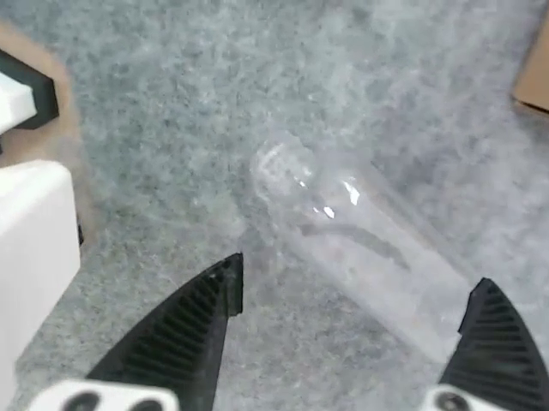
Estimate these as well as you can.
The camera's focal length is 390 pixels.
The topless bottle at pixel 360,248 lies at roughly 175 mm from the camera.
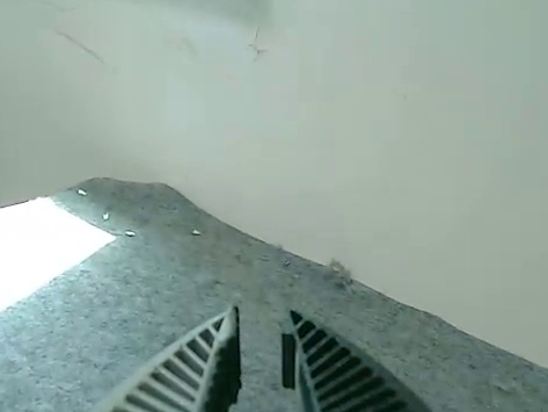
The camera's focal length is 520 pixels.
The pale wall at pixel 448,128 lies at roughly 437 mm from the camera.
